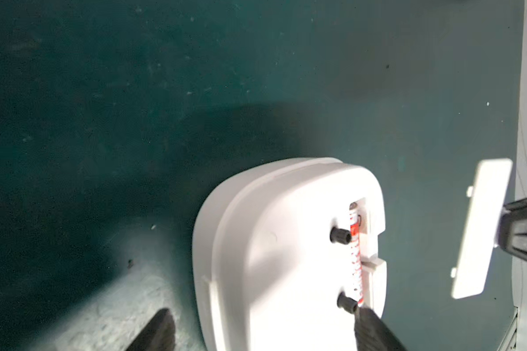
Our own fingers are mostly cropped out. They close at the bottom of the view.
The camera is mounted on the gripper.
Measured at the fingertips, my distance to the thin white plastic battery cover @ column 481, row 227 is 98 mm.
